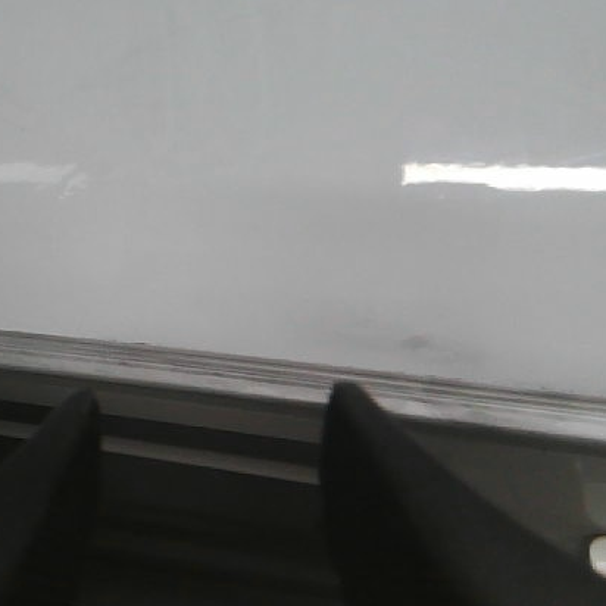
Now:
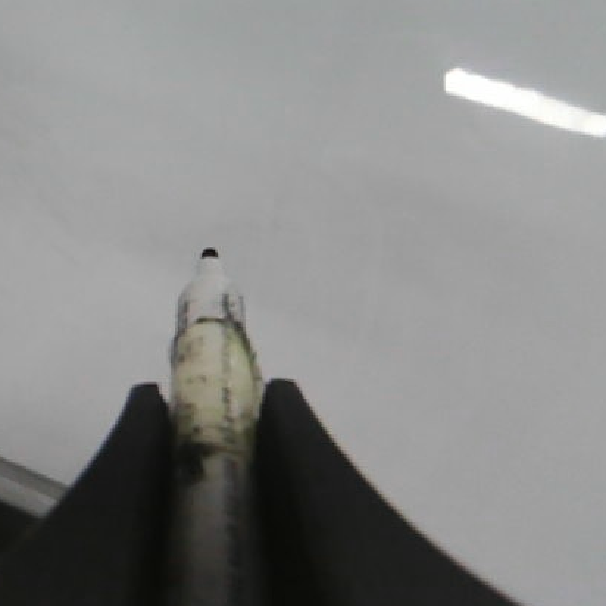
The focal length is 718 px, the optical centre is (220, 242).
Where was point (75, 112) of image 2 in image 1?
out of view
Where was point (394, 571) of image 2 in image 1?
on the gripper
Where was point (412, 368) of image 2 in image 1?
[317, 107]
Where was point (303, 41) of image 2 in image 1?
out of view
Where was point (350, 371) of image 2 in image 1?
[268, 131]
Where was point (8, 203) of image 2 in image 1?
out of view
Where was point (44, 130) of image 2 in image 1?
out of view
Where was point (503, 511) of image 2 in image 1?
[438, 210]
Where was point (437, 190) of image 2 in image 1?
out of view
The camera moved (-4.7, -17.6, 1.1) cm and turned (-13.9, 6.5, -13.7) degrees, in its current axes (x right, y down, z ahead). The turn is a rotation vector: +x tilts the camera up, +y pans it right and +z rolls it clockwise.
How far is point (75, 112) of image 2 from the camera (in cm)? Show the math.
Match in image 1: out of view, so can't triangulate
Depth by eye ≈ 29.6 cm
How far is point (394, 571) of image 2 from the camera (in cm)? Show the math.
Match in image 1: it moves with the camera, so can't triangulate
Depth by eye ≈ 6.7 cm
